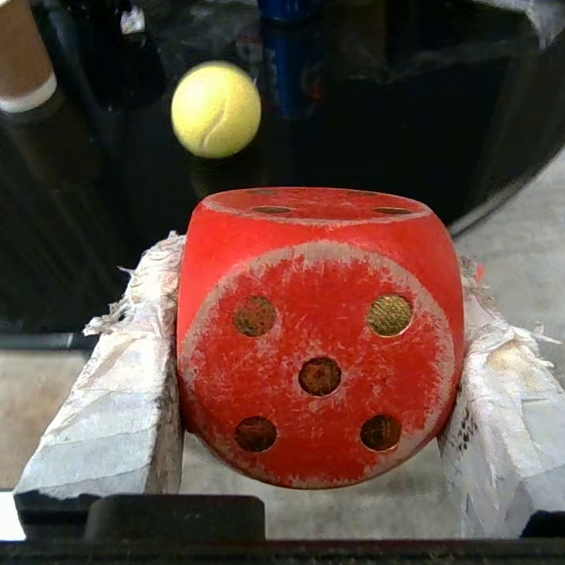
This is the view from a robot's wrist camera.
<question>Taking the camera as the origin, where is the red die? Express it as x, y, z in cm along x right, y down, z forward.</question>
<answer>(1.1, 0.9, 9.1)</answer>
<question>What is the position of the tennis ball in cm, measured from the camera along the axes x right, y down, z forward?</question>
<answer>(-3.1, -12.7, 34.6)</answer>
